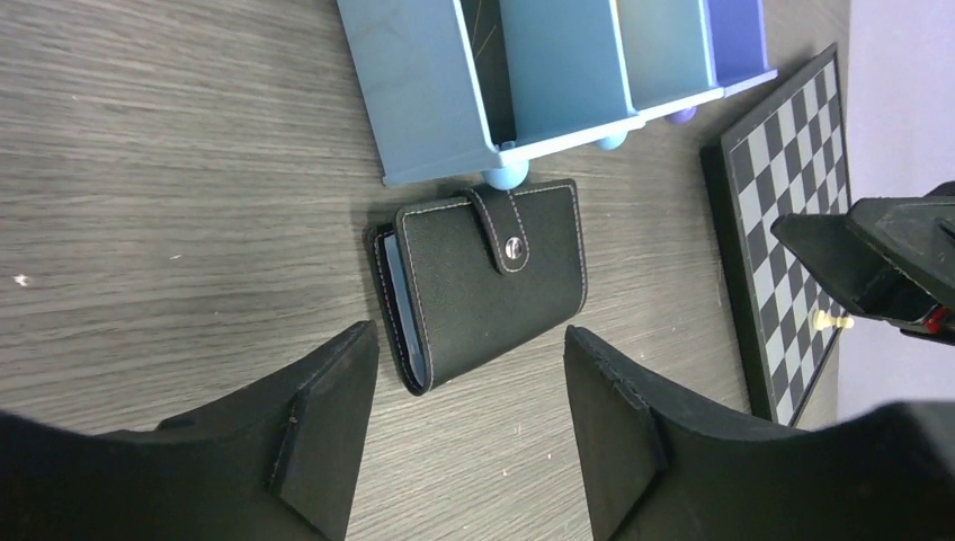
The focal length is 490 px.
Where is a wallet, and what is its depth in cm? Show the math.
Location: (479, 265)
Opposite edges: (462, 191), (506, 351)
Apparent span = √((506 - 462)² + (351 - 191)²) = 166 px
True span ≈ 7.4 cm
Depth = focal length · true span / apparent span = 490 · 7.4 / 166 = 21.8 cm
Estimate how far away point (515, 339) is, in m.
0.223
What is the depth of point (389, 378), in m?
0.205
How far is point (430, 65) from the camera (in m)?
0.151
